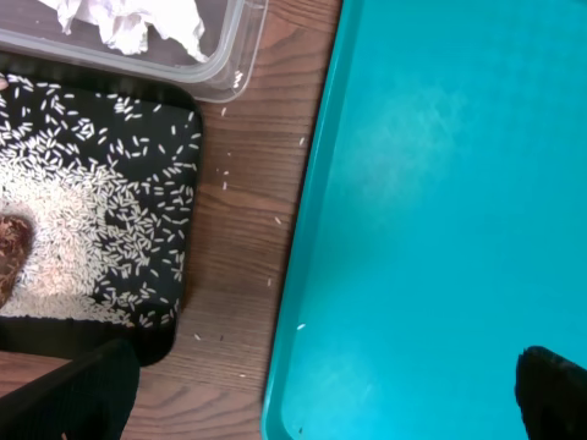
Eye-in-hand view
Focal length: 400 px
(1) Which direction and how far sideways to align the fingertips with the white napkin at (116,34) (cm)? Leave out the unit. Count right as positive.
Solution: -13.1
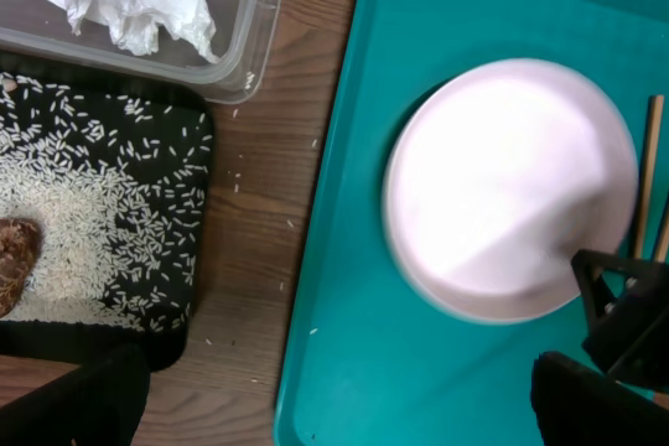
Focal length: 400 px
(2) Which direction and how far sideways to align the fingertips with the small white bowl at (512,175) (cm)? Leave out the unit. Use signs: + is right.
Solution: 12.8
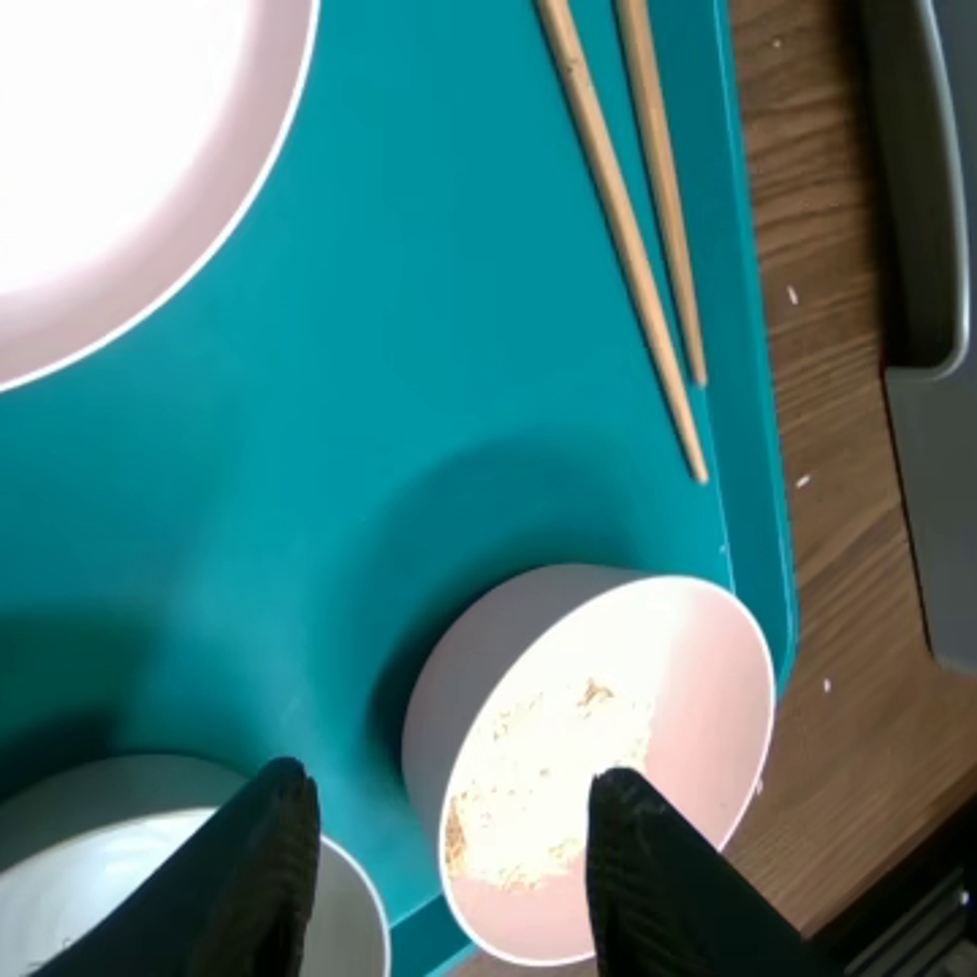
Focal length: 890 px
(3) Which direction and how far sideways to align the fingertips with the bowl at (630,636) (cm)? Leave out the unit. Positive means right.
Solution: 5.6
